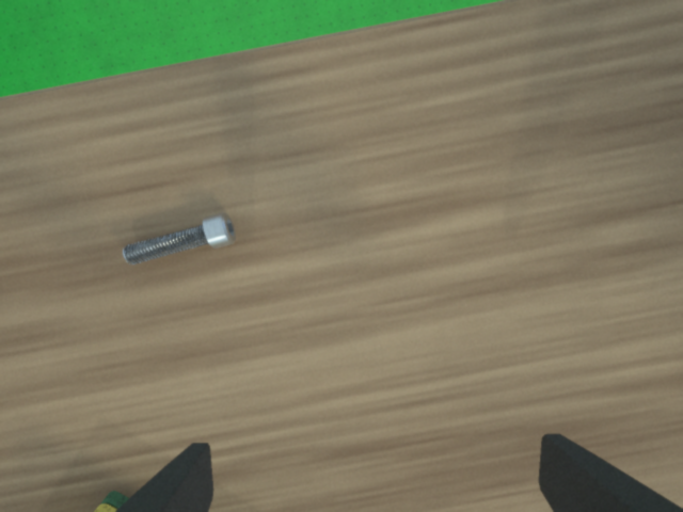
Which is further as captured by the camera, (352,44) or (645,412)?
(645,412)

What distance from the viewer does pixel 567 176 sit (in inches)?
5.69

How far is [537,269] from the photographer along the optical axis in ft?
0.490

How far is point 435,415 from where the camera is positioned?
15.8cm

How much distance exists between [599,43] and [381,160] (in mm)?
92

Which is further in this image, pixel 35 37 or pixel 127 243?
pixel 35 37

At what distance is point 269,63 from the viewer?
13.7 cm

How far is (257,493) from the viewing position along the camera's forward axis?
16.1 cm

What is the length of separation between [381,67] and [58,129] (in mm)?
124

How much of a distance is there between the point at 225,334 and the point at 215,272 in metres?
0.026

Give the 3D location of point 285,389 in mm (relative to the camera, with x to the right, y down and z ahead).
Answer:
(-24, 57, 155)

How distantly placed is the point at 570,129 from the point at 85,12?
1184mm

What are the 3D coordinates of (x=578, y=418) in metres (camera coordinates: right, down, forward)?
(0.103, 0.071, 0.159)

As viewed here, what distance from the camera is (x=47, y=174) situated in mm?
141

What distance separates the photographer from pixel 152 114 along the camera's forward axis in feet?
0.454

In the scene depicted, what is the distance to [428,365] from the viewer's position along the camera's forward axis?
154 mm
